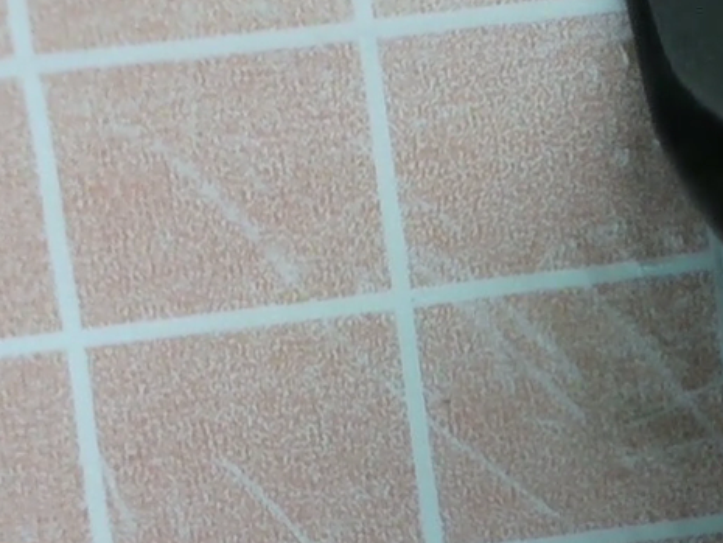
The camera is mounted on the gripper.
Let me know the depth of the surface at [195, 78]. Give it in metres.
0.218 metres

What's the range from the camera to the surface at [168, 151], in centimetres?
21.8 centimetres

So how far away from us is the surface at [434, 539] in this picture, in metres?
0.211 metres

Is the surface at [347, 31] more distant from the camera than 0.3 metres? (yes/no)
no

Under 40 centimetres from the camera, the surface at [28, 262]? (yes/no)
yes

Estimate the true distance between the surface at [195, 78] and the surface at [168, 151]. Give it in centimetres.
1.2 centimetres

